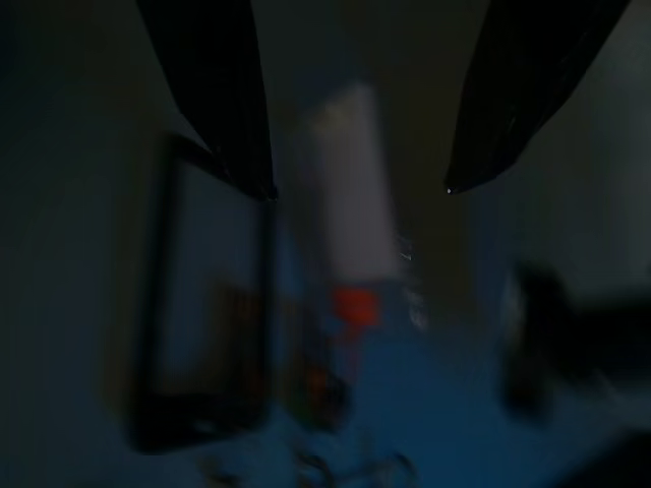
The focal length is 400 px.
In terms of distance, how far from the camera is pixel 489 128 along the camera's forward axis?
0.082 meters
